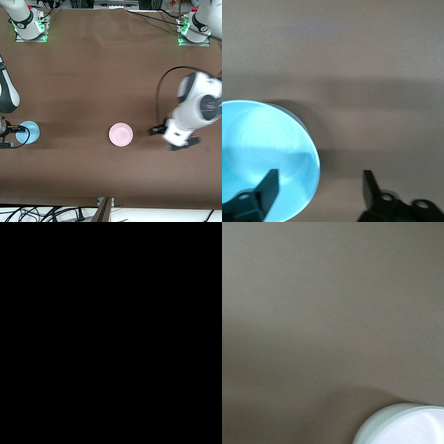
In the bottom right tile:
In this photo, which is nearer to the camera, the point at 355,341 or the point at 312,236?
the point at 312,236

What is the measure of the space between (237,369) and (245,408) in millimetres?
36

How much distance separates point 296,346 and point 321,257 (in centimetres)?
7.7

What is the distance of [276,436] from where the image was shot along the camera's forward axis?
1.168 ft

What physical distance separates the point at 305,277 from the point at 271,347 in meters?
0.065

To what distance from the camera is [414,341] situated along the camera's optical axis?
0.381 metres

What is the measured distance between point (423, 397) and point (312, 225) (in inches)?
7.44

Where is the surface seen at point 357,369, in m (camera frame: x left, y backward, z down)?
(-0.021, -0.369, 0.033)

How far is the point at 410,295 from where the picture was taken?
37.2 cm

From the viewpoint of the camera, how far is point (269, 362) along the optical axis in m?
0.343

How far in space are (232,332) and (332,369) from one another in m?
0.095

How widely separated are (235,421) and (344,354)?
0.114 m

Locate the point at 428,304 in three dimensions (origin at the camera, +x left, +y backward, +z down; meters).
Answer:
(-0.082, -0.378, -0.025)

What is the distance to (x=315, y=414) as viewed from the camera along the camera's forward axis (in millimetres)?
364

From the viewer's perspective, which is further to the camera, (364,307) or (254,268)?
(364,307)

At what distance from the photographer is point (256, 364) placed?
0.340 metres

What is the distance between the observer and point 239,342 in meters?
0.332

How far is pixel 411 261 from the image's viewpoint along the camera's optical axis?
0.366 m

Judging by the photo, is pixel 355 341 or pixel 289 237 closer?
pixel 289 237

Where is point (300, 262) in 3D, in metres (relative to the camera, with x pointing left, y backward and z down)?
(0.028, -0.337, -0.058)

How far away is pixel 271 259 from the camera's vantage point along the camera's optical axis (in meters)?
0.330
